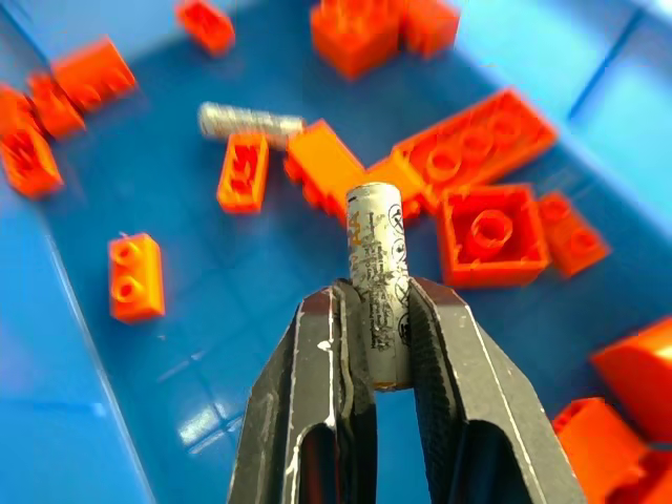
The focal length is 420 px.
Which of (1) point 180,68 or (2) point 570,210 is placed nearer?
(2) point 570,210

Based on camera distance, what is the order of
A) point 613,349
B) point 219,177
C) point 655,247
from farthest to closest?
point 219,177 → point 655,247 → point 613,349

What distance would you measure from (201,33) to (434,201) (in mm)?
148

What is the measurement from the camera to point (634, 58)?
13.9 cm

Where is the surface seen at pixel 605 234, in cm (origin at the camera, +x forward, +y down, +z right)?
(15.3, -0.7, 10.2)

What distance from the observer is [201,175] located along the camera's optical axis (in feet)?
0.60

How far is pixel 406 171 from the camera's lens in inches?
6.20

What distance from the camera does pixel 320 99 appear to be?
19.4 centimetres

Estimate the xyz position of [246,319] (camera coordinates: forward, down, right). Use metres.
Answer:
(0.154, 0.025, -0.031)

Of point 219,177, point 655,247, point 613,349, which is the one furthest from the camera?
point 219,177

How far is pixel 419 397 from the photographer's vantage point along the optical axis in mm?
81

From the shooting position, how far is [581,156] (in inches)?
6.56

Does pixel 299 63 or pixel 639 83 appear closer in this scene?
pixel 639 83

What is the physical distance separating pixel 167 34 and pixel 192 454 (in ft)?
0.66

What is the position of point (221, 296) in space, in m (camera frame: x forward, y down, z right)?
(0.159, 0.017, -0.042)

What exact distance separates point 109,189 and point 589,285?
0.650 ft

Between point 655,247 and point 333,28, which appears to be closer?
point 655,247

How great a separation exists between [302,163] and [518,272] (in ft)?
0.29

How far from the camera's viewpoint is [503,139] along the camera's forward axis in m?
0.16

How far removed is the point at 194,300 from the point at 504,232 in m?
0.12

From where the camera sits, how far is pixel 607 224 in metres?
0.15

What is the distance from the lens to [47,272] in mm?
161
